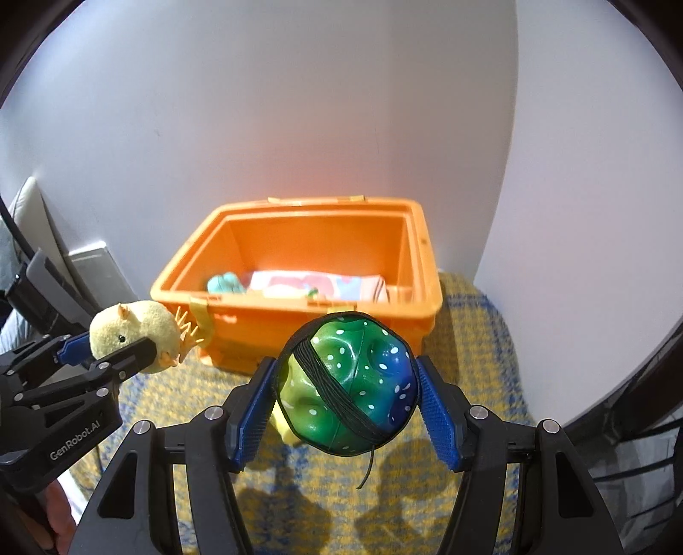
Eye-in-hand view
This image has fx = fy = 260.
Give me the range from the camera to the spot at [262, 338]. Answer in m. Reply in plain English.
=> The spot at [262, 338] has a depth from the camera of 0.254 meters.
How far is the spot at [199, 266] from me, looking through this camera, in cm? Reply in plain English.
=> From the lens, the spot at [199, 266] is about 29.4 centimeters away.
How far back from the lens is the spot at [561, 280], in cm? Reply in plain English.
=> From the lens, the spot at [561, 280] is about 22.7 centimeters away.
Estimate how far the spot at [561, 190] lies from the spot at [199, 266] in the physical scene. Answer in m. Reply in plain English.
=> The spot at [561, 190] lies at a distance from the spot at [199, 266] of about 0.444 meters.
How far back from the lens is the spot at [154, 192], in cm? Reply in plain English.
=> The spot at [154, 192] is at a depth of 40.2 centimeters.
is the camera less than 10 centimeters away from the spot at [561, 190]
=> No
